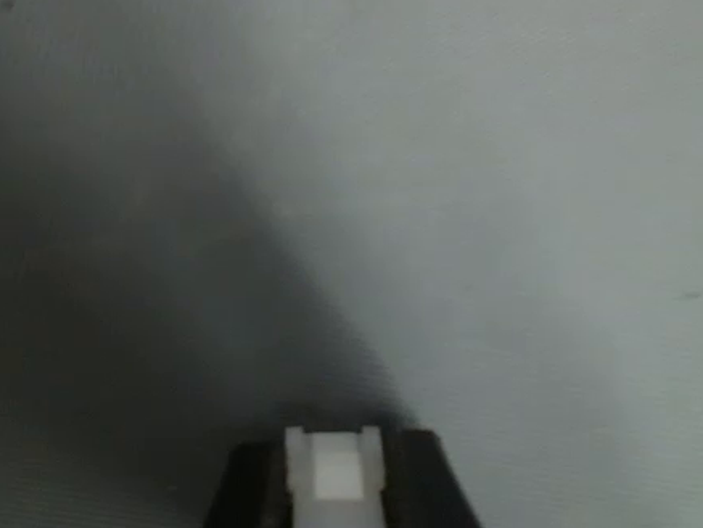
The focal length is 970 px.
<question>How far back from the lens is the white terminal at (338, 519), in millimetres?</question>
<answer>It's roughly 98 mm from the lens.</answer>
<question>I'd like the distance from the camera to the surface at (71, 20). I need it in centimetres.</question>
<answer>Estimated at 10.5 cm.</answer>
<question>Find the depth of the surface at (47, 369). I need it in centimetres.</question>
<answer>About 11.6 cm.</answer>
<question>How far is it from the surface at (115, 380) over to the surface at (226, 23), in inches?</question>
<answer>Looks like 1.7 in.</answer>
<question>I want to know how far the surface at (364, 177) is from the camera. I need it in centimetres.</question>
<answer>The surface at (364, 177) sits about 11.1 cm away.</answer>
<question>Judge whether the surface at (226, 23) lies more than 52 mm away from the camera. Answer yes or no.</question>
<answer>Yes</answer>
